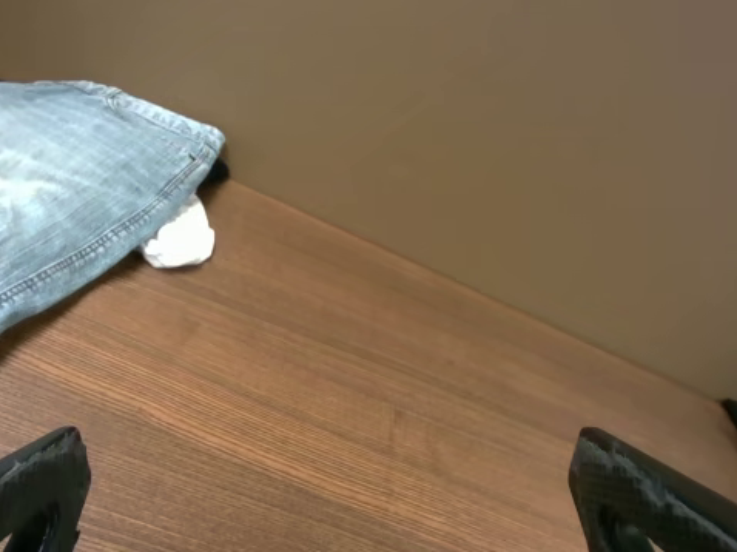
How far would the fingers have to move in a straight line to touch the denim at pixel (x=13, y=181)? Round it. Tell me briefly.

Close to 0.35 m.

